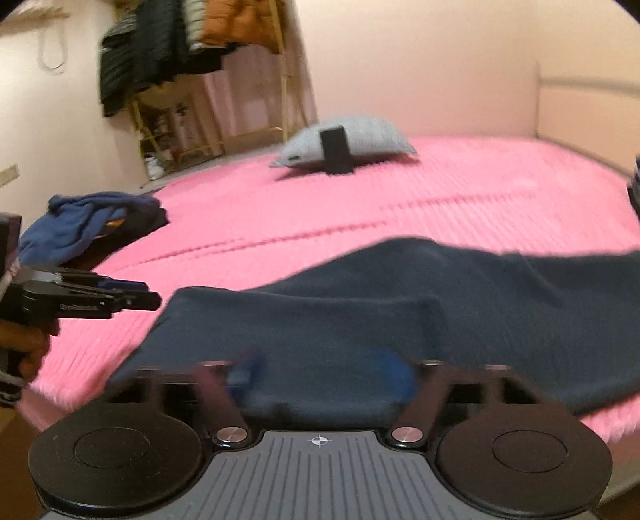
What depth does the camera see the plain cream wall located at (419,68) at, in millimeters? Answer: About 1164 mm
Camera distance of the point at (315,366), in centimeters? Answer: About 22.8 cm
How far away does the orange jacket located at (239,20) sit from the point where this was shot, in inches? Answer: About 42.1 in
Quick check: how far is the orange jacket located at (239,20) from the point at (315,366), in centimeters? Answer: About 163.4 cm
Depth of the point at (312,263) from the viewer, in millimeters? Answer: About 423 mm
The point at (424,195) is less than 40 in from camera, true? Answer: Yes
